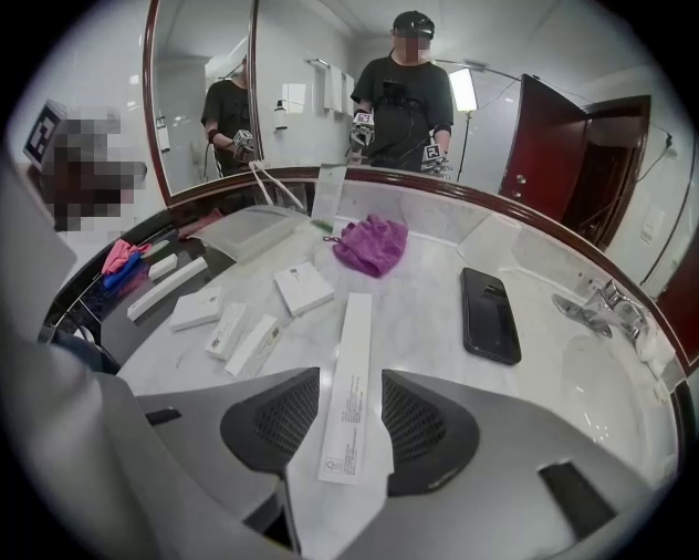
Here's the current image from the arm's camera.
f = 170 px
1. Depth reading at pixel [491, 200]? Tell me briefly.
I'd say 25.9 centimeters.
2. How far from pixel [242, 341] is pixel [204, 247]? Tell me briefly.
Estimated: 34.3 centimeters.
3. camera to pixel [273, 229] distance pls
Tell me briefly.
It's roughly 31.3 centimeters from the lens.
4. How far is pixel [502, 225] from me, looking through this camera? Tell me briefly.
The camera is 23.1 centimeters from pixel [502, 225].
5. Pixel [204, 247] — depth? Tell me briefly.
I'd estimate 34.7 centimeters.
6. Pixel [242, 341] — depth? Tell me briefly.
17.0 centimeters or so.
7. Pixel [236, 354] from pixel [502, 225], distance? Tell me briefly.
Roughly 43.4 centimeters.
